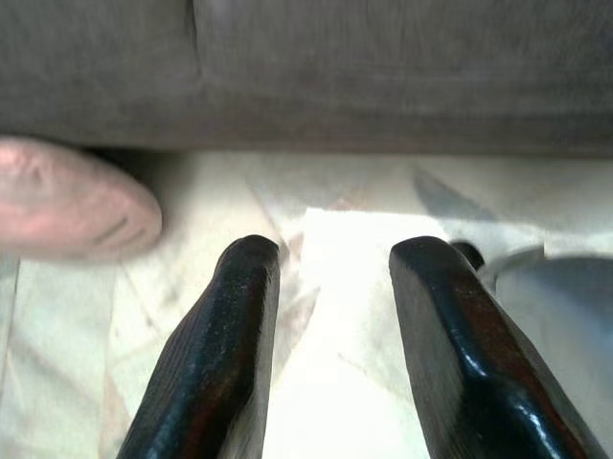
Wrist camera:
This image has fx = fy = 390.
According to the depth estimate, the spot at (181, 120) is 40.5 cm from the camera.
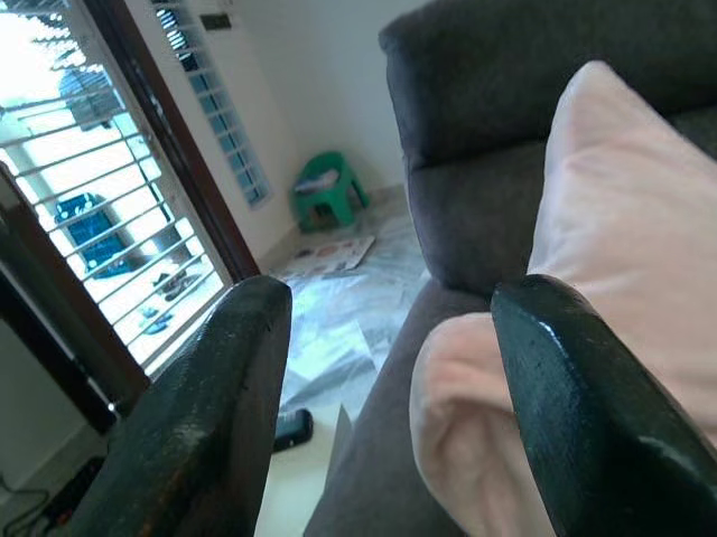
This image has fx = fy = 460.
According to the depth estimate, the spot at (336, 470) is 44.6 cm from the camera.
